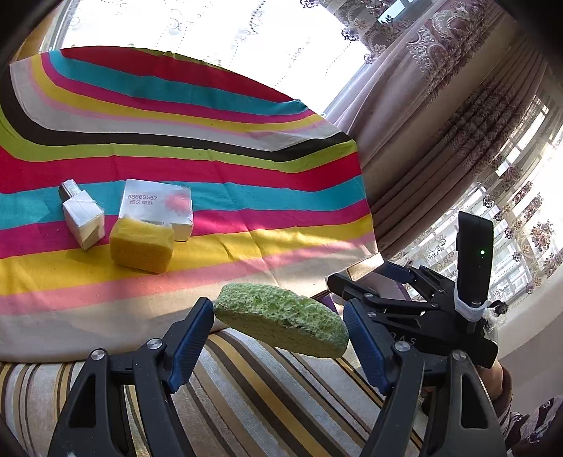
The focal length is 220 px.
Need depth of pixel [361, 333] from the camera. Around 3.5 inches.
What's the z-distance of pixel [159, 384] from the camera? Its depth is about 2.1 inches.
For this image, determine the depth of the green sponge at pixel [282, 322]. Somewhere near 3.6 inches.
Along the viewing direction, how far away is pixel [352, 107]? Roughly 20.8 inches from the viewpoint.
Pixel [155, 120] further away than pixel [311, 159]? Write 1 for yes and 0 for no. 0
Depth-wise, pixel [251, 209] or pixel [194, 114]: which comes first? Going with pixel [251, 209].
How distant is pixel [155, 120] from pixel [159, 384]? Around 19.8 inches.
